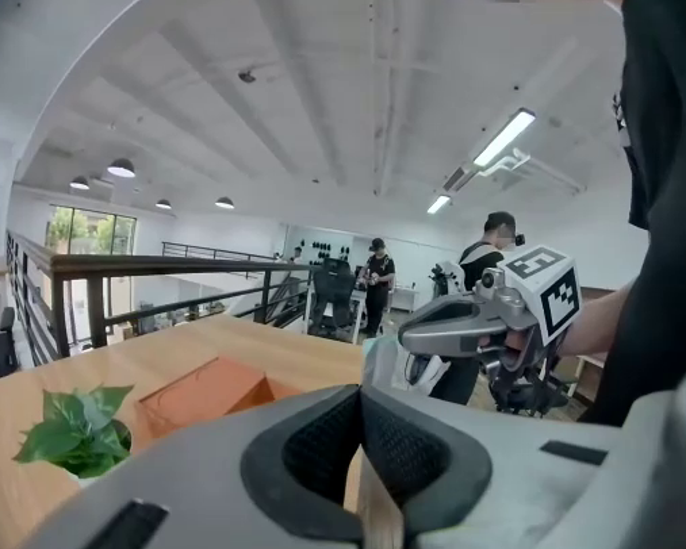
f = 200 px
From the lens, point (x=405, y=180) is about 4.708 m away.
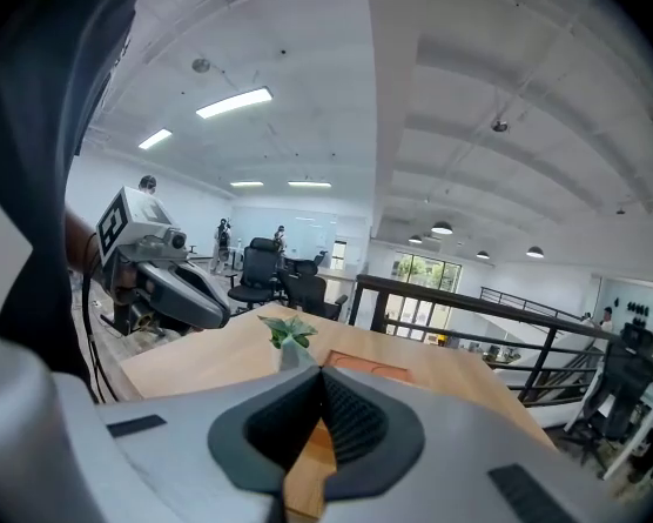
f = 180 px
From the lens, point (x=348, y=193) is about 5.505 m away.
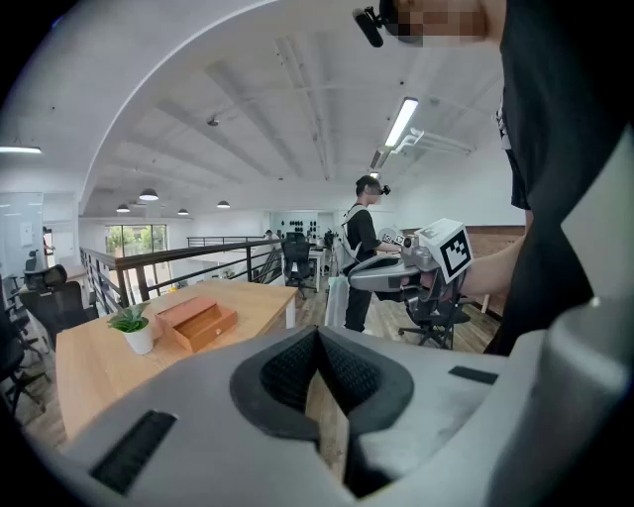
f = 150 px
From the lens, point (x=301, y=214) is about 6.087 m away.
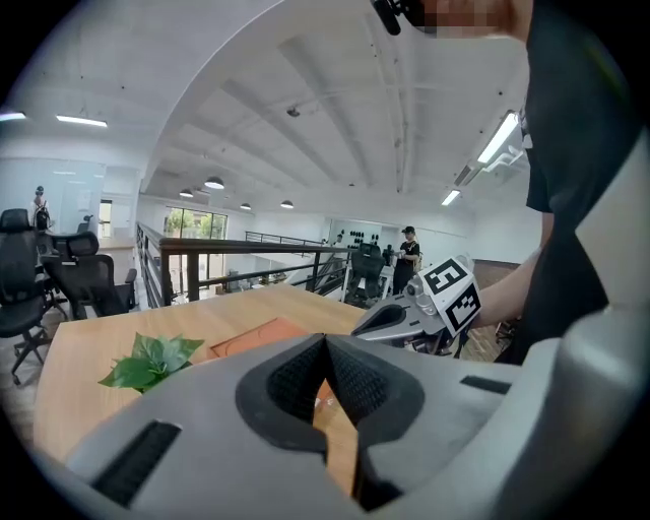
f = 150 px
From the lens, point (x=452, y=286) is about 0.161 m away.
